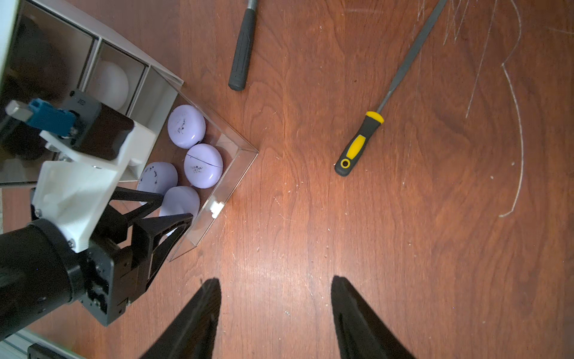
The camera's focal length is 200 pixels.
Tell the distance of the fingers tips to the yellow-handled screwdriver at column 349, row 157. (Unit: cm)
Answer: 13.0
